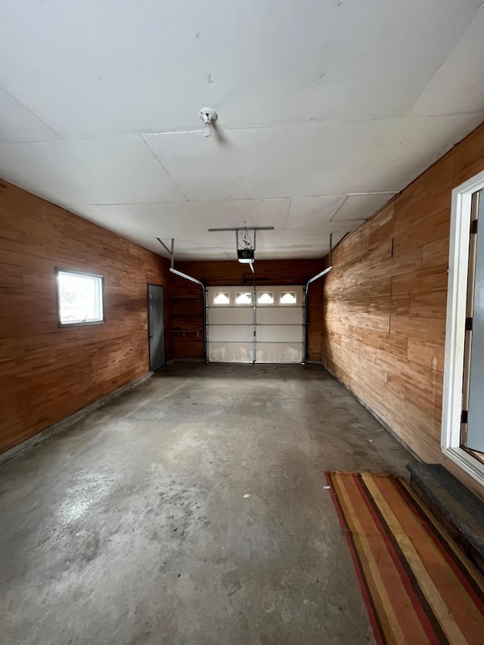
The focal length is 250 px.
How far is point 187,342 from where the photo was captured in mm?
7344

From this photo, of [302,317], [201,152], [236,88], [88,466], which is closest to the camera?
[236,88]

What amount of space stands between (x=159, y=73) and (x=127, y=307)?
4.04m

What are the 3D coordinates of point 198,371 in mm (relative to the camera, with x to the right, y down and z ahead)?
(-1095, 1238, 6199)

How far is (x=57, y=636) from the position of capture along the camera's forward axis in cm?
114

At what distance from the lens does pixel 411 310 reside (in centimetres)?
250

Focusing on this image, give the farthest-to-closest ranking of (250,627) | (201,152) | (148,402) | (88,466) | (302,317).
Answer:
(302,317), (148,402), (88,466), (201,152), (250,627)

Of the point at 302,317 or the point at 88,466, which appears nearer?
the point at 88,466

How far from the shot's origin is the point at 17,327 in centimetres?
257

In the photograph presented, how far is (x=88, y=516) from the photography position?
1.81 meters

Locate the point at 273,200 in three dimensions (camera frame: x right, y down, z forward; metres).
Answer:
(0.38, -1.49, 2.99)

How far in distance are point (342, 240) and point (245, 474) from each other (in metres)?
4.33

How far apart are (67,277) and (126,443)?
2.35 meters

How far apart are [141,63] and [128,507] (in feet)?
9.39

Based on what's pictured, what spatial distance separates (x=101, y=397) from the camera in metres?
3.95

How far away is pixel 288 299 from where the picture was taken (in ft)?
22.9

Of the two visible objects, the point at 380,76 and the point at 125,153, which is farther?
the point at 125,153

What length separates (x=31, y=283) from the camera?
274 centimetres

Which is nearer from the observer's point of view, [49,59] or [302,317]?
[49,59]

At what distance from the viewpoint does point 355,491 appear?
2.01m

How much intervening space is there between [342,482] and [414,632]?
3.26 feet

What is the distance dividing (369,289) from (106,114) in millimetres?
3451

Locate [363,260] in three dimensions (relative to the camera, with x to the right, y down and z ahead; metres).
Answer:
(1.87, -0.95, 3.78)
